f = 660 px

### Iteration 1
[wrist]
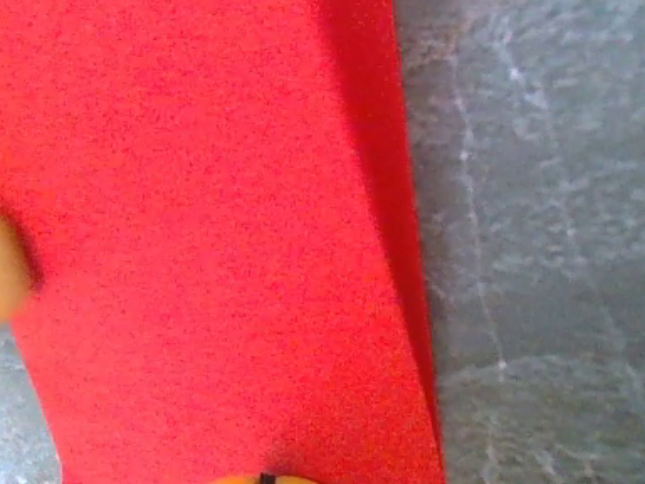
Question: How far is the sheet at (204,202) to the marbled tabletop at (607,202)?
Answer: approx. 47 mm

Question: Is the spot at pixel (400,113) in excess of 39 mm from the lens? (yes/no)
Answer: yes

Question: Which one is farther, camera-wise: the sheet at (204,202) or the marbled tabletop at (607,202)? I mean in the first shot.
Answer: the sheet


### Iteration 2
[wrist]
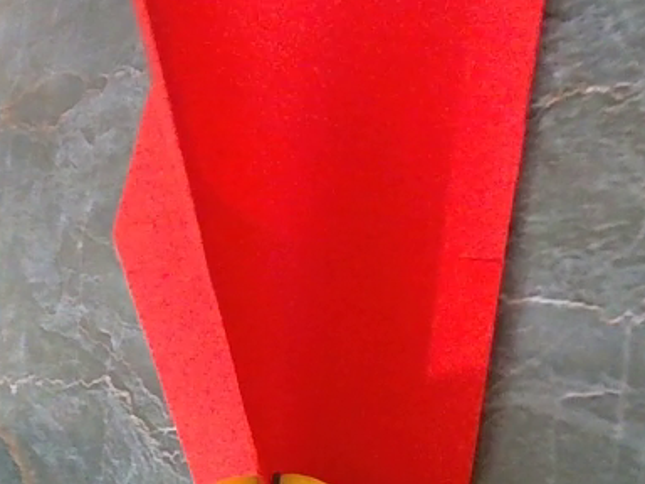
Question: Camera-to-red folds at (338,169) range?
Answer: approx. 102 mm

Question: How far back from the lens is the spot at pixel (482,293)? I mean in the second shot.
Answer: approx. 88 mm


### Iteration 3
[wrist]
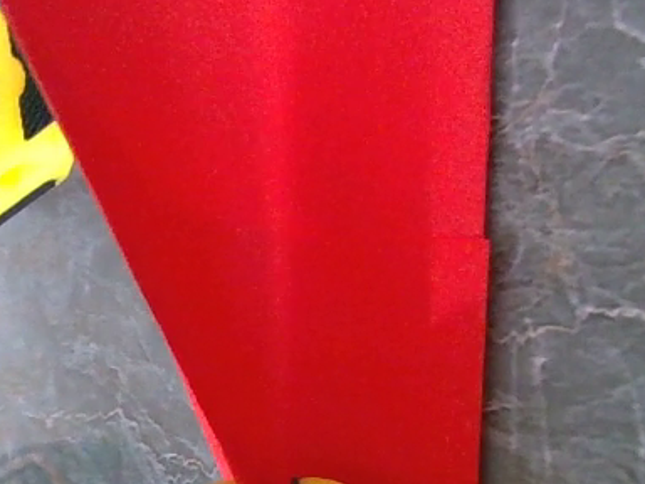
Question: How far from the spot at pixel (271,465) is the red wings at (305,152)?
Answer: approx. 48 mm

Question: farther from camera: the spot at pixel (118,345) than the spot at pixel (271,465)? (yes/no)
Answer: yes

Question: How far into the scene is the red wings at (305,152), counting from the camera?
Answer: approx. 100 mm


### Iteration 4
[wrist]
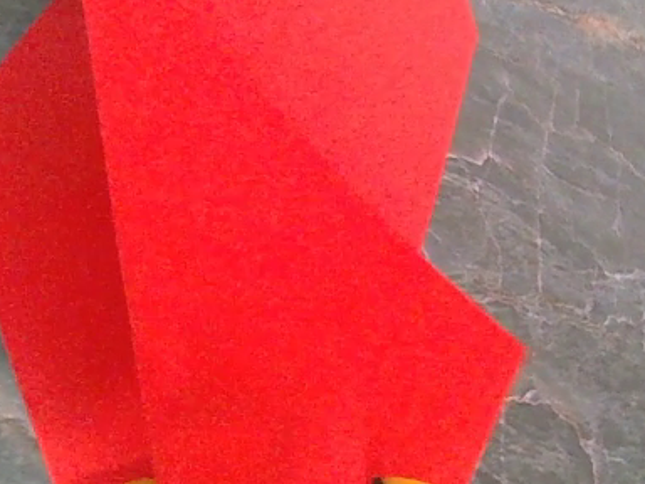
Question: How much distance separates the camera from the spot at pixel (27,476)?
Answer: approx. 100 mm

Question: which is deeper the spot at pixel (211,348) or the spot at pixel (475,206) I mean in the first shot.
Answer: the spot at pixel (211,348)

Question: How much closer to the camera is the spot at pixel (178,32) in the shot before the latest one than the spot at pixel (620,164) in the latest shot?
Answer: 72 mm

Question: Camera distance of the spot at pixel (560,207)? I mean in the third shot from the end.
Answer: approx. 85 mm

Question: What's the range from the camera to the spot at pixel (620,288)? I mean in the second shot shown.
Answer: approx. 78 mm

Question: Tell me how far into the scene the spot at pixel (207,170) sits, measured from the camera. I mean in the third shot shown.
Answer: approx. 107 mm

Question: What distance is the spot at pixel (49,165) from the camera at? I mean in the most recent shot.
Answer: approx. 112 mm

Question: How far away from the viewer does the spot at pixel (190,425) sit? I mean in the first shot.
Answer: approx. 98 mm

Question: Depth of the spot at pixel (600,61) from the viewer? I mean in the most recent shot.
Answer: approx. 197 mm

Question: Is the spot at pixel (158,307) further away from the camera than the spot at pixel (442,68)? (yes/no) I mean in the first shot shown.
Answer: yes

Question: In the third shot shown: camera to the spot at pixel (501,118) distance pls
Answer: approx. 87 mm

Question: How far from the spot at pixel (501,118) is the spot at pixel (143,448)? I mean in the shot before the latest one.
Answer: approx. 110 mm

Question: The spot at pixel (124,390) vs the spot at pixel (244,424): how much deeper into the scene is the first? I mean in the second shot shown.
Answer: approx. 26 mm

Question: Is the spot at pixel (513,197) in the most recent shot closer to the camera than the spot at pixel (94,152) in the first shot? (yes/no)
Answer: no

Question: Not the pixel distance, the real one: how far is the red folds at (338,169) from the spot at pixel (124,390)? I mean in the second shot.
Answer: approx. 74 mm

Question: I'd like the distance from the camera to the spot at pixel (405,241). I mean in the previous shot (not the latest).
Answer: approx. 91 mm

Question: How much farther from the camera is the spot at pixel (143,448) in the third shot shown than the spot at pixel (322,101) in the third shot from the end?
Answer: 44 mm

